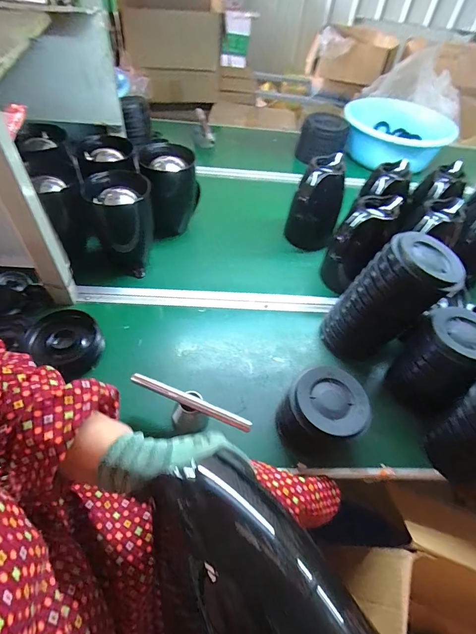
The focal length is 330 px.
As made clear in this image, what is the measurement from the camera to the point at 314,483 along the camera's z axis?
1.503 feet

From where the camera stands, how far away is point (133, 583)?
0.345 meters

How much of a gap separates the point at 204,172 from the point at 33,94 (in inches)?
18.15

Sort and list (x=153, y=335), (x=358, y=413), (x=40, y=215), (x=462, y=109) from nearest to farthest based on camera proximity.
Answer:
(x=358, y=413) < (x=40, y=215) < (x=153, y=335) < (x=462, y=109)

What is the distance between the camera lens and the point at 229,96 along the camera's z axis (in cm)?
182.6

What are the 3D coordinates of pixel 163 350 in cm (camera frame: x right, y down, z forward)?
(-14.5, 6.6, 65.0)

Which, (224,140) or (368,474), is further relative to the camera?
(224,140)

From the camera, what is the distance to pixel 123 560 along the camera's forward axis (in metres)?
0.348

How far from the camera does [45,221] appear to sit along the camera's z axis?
0.578 m

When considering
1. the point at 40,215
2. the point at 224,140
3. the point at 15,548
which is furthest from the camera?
the point at 224,140

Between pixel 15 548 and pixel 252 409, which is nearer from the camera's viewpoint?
pixel 15 548

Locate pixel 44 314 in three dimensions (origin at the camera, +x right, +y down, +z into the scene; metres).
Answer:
(-0.371, -0.005, 0.638)

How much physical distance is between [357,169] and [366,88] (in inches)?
37.79

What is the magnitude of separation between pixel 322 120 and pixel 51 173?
2.885 ft

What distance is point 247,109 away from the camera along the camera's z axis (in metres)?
1.741

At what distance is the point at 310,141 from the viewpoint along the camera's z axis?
1.165m

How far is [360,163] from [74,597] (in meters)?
1.332

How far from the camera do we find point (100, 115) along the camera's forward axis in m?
0.899

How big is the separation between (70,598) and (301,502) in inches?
10.48

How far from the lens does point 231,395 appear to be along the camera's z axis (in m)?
0.608

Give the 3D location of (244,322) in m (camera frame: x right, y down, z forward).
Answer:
(0.014, 0.012, 0.704)

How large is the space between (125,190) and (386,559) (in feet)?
2.608
